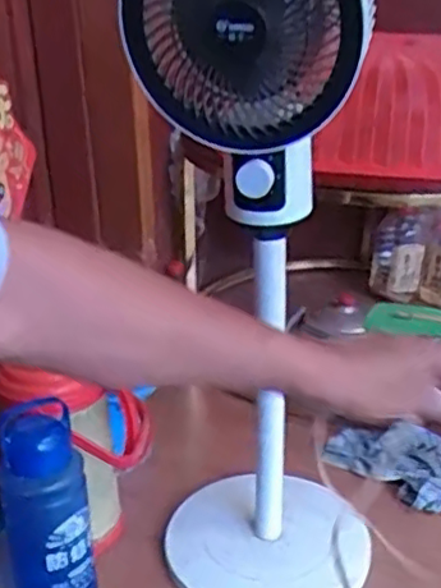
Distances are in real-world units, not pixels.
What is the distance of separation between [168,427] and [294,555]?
1.365ft

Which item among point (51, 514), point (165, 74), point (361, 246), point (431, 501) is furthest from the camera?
point (361, 246)

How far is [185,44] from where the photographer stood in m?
0.72

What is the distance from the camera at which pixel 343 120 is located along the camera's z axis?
120.2 centimetres

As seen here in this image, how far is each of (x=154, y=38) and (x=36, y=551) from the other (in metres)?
0.60

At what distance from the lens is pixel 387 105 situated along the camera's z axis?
47.74 inches

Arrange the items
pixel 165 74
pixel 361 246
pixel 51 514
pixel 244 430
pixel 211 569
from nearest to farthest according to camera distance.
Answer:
1. pixel 165 74
2. pixel 51 514
3. pixel 211 569
4. pixel 244 430
5. pixel 361 246

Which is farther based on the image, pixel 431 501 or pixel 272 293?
pixel 431 501

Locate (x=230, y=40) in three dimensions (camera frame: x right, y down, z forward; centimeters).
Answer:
(1.0, -22.1, 68.2)

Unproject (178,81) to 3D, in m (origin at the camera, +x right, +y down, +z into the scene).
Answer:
(-0.039, -0.200, 0.734)

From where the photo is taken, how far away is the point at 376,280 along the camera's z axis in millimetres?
1912

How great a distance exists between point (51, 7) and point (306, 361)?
0.85m

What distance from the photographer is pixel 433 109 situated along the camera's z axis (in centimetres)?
118.3

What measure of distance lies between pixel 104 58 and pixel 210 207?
45.2cm

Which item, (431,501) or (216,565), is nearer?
(216,565)

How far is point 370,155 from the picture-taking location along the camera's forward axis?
1.22m

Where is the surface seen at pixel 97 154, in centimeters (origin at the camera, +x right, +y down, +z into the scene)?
(-20.4, -23.1, 128.5)

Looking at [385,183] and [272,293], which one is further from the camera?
[385,183]

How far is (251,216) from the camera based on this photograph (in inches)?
32.09

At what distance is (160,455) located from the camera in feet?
4.30

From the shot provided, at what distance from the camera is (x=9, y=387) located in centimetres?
96.9

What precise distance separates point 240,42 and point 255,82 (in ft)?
0.12

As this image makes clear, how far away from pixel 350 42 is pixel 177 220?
0.89 m
